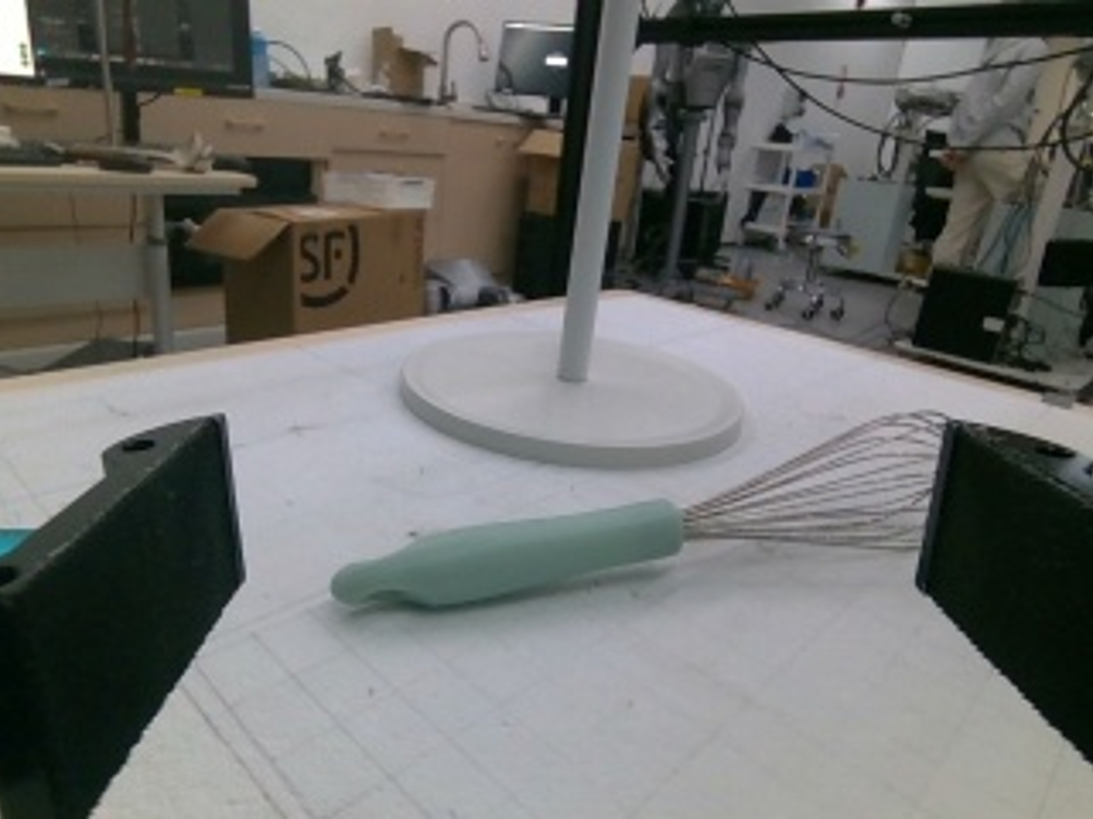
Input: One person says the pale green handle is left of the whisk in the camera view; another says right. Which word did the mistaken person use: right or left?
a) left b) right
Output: b)
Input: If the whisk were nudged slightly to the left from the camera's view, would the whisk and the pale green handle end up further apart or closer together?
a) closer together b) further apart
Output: a)
